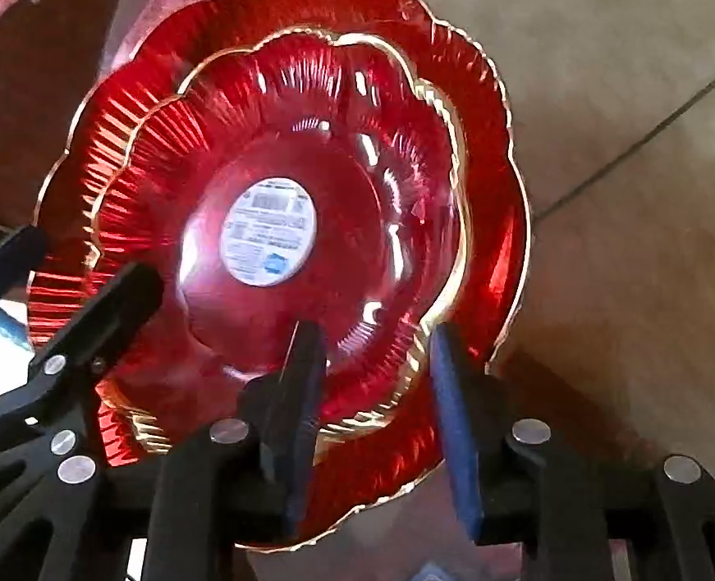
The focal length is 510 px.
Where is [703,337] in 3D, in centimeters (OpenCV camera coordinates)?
(12.9, 2.3, 15.9)

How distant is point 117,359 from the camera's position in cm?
13.6

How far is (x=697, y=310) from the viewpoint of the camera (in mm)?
161

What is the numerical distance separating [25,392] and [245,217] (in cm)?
11.3

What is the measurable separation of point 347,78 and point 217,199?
3.00 inches

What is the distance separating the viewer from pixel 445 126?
137mm

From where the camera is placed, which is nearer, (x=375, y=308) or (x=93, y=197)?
(x=375, y=308)

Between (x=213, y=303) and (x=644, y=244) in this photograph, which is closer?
(x=644, y=244)

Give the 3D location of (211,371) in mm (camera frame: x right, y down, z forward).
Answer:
(-56, 32, 189)

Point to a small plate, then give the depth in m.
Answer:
(357,123), 0.173 m

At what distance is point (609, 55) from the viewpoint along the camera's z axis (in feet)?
0.598

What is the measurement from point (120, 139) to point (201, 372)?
0.352 feet

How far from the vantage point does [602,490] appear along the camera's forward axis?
6.9 cm

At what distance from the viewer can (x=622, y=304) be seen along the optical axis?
0.568ft

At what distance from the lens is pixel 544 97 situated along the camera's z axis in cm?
19.3

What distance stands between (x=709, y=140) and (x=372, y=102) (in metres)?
0.139

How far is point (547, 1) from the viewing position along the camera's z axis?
196mm

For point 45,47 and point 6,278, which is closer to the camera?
point 6,278

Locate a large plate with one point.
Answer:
[492, 172]
